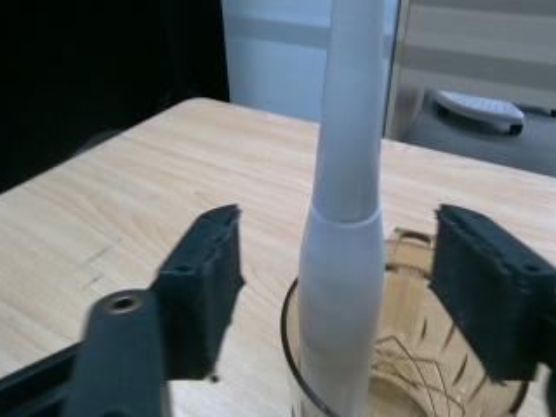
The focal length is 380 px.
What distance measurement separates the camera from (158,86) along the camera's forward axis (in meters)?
1.453

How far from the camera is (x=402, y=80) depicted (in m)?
1.305

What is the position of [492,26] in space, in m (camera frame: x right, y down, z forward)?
(0.637, -0.539, 1.069)

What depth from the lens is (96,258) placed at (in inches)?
11.67

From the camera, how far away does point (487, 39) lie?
1095 millimetres

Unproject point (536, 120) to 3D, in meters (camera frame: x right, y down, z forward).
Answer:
(1.235, -0.420, 1.710)

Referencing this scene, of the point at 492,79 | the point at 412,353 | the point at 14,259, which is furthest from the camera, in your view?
the point at 492,79

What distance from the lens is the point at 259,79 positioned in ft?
5.060

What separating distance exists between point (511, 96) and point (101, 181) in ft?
4.060

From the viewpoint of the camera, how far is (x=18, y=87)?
1158 mm

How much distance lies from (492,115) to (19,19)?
175.2 centimetres

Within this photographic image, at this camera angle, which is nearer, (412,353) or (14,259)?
(412,353)

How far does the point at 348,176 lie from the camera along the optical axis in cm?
7.8

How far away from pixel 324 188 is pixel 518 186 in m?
0.341

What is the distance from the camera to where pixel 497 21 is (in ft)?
3.462

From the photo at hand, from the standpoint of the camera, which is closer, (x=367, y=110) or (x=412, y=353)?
(x=367, y=110)

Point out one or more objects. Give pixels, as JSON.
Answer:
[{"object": "clear amber cut glass", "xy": [410, 348]}]

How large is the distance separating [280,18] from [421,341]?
1.404m
